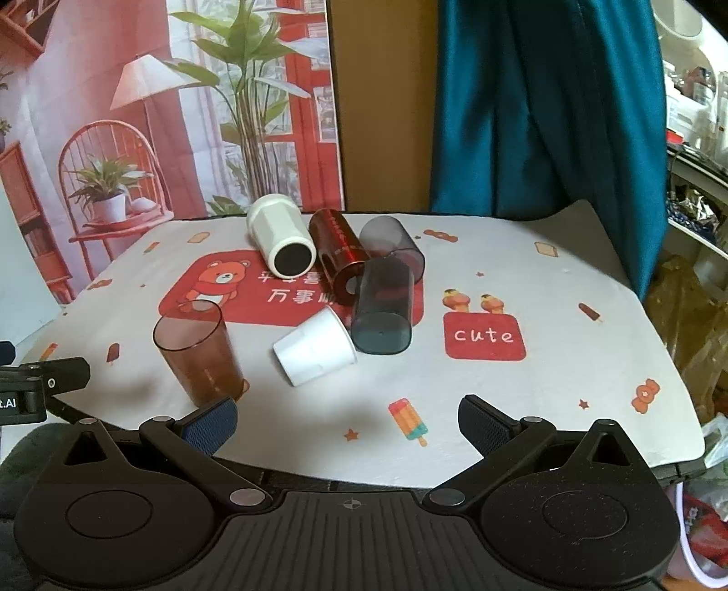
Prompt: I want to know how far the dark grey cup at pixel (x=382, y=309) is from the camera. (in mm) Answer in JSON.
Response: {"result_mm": 322}

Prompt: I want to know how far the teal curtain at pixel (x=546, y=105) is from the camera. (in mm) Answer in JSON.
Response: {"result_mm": 370}

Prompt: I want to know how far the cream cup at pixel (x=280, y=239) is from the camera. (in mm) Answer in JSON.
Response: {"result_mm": 436}

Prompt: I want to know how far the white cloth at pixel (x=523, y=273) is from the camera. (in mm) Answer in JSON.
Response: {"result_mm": 452}

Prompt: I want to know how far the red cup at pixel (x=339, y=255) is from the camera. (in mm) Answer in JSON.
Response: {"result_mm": 413}

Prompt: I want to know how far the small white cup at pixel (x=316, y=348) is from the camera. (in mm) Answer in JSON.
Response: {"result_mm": 307}

